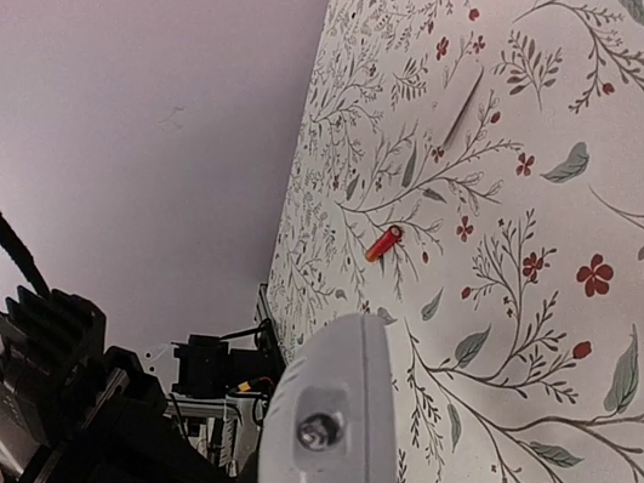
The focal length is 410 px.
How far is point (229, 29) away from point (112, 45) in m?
0.199

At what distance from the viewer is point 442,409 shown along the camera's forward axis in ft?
0.709

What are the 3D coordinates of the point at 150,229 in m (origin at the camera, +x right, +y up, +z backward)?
(-0.302, 0.022, -0.690)

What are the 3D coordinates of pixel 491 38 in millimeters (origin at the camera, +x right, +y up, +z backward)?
(101, 121, -212)

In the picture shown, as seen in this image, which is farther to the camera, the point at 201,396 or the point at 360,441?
the point at 201,396

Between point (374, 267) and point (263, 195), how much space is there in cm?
42.8

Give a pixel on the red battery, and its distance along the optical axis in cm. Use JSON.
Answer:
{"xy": [383, 243], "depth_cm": 30.1}

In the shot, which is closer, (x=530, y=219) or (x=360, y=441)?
(x=360, y=441)

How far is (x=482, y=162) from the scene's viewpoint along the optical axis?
0.709 feet

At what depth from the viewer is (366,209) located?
1.184 ft

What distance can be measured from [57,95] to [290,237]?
467 mm

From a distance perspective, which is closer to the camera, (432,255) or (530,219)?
(530,219)

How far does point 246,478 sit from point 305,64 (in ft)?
2.239

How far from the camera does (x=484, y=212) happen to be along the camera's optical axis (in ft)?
0.689

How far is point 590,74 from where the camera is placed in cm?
14.4

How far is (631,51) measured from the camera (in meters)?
0.122

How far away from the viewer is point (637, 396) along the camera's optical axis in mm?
108

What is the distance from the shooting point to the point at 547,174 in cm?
16.9
